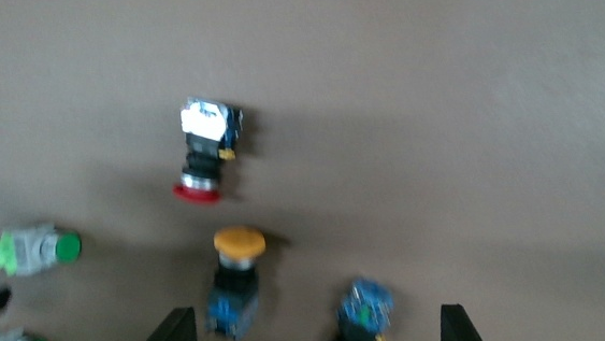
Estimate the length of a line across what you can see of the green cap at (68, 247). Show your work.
Real size ≈ 2.6 cm
Edges: (68, 232), (68, 261)
Size in pixels = 261 − 232 = 29 px
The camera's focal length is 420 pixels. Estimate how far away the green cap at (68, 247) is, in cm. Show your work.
Depth = focal length × real size ÷ size in pixels = 420 × 2.6 ÷ 29 = 37.7 cm
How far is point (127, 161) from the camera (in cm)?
35.9
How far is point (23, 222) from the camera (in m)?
0.386
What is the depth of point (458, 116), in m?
0.302
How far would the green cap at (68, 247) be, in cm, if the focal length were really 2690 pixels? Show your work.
Depth = focal length × real size ÷ size in pixels = 2690 × 2.6 ÷ 29 = 241.2 cm
